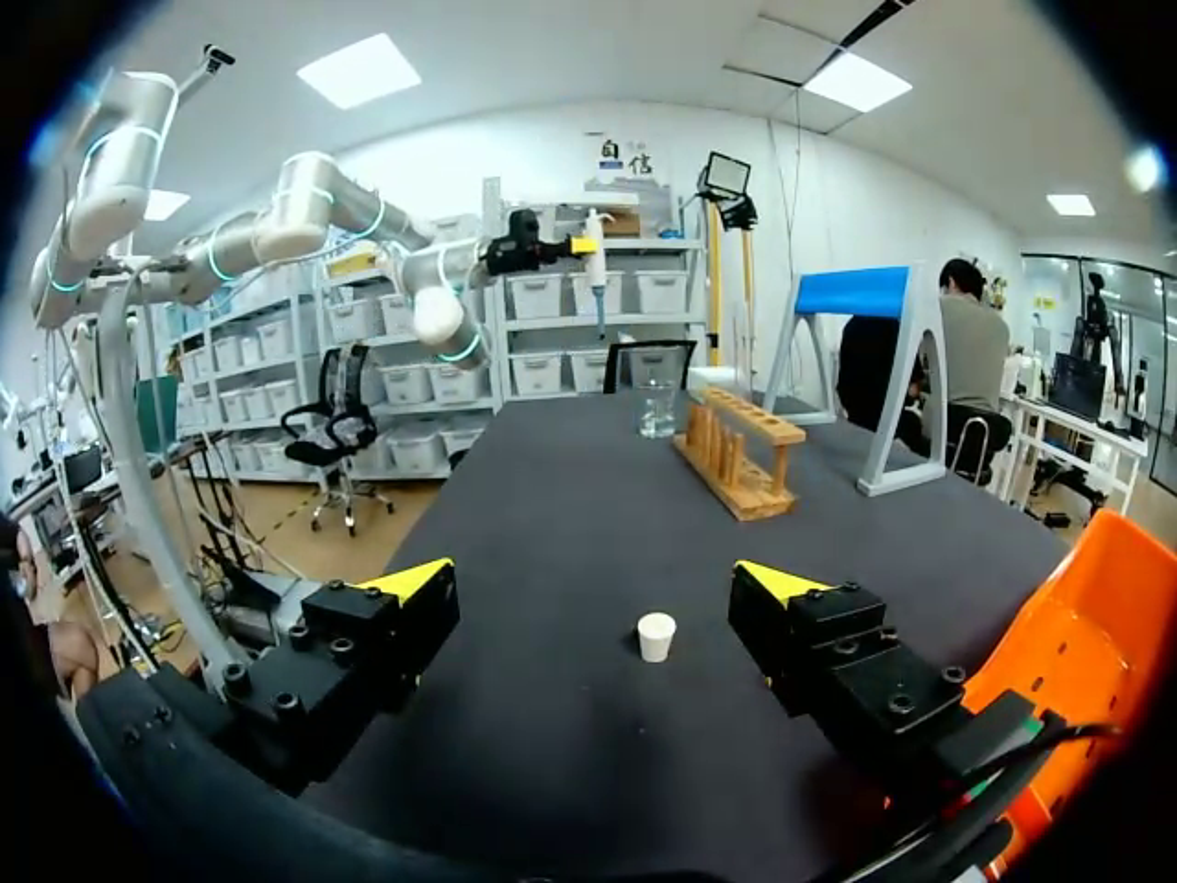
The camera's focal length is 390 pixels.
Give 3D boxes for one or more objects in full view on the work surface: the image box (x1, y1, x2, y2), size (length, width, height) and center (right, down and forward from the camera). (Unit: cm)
1. small white cup: [638, 613, 677, 662]; [1.8, 1.7, 2.7]; [3.9, 11.7, 20.3] cm

